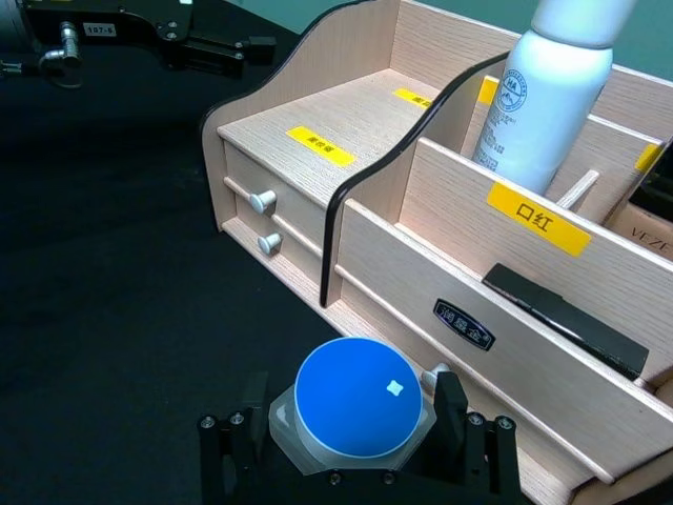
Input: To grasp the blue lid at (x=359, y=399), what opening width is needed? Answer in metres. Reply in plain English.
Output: About 0.053 m, judging by the image.
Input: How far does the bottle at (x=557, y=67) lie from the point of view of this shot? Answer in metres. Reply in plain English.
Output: 0.173 m.
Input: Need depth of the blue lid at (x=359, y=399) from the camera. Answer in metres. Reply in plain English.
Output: It's 0.170 m away.
